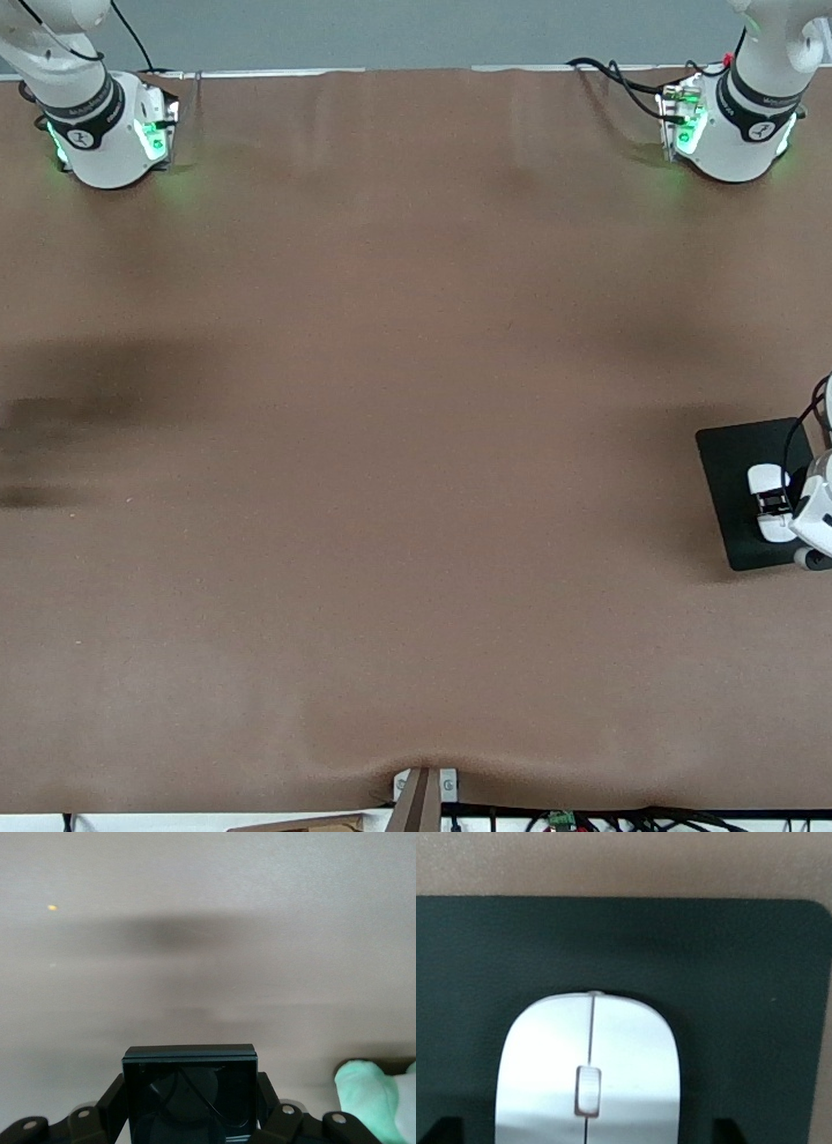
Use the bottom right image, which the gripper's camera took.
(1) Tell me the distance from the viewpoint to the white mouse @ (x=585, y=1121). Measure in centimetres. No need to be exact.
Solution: 14 centimeters
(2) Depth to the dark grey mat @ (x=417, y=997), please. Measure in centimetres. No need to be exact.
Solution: 15 centimeters
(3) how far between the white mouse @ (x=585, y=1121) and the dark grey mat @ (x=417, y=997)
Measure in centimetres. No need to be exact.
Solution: 7 centimeters
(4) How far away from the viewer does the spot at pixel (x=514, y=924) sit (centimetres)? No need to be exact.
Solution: 14 centimeters
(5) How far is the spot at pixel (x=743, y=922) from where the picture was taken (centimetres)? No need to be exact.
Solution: 14 centimeters
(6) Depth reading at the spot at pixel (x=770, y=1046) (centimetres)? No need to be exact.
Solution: 15 centimeters
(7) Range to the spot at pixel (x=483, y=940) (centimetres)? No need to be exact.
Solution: 14 centimeters
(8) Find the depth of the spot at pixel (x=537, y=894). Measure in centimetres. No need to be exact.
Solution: 14 centimeters
